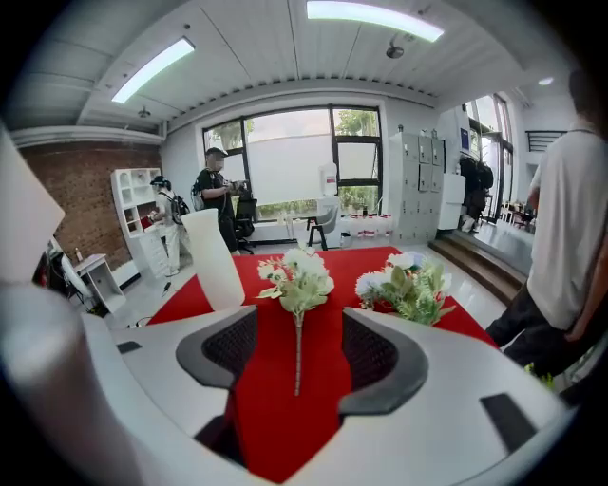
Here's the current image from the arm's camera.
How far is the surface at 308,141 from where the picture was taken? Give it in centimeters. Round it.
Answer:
About 244 centimeters.
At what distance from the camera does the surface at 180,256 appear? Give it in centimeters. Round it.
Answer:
About 260 centimeters.
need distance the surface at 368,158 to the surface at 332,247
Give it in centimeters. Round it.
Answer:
About 191 centimeters.
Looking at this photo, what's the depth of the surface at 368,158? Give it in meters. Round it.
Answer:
About 2.49 meters.
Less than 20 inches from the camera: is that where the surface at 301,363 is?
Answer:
Yes.
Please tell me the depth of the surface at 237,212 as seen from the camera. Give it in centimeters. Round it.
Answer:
About 268 centimeters.
